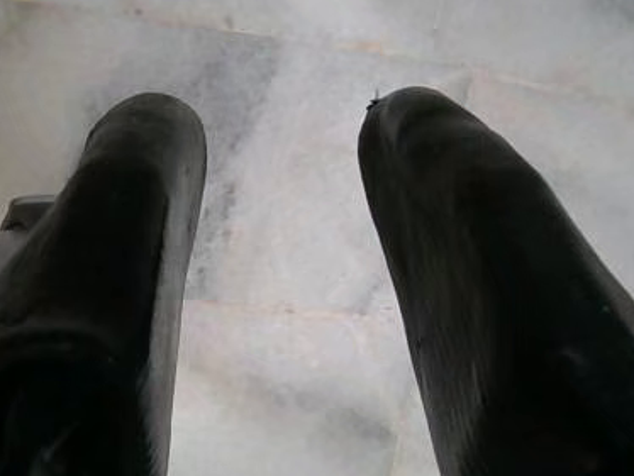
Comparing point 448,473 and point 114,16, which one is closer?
point 448,473

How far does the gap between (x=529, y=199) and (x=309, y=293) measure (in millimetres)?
584

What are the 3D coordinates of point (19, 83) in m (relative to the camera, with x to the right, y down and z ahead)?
(-0.255, -0.132, 0.560)

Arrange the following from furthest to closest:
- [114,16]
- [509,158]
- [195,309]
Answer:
[195,309] > [114,16] > [509,158]

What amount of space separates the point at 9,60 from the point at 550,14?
48.7cm

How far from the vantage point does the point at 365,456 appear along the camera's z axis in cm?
69.8

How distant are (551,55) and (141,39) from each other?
1.239 feet

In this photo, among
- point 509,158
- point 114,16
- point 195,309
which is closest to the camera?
point 509,158

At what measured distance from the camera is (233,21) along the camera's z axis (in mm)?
585

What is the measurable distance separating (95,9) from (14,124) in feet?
0.398

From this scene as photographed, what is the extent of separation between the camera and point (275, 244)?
63.8cm

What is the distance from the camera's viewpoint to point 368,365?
2.230ft

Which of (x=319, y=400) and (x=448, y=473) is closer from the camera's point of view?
(x=448, y=473)

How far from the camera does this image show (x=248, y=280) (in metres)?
0.642

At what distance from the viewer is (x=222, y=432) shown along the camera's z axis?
66.5 centimetres

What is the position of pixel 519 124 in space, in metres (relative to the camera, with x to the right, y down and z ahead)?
(0.190, -0.109, 0.654)

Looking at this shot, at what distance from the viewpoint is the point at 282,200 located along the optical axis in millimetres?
630

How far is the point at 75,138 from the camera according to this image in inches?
22.71

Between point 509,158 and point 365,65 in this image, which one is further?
point 365,65

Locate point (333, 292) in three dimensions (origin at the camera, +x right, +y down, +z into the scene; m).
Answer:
(0.014, 0.051, 0.659)

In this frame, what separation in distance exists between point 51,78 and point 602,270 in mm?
570

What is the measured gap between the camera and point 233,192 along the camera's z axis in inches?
24.40

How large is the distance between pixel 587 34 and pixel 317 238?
317 millimetres
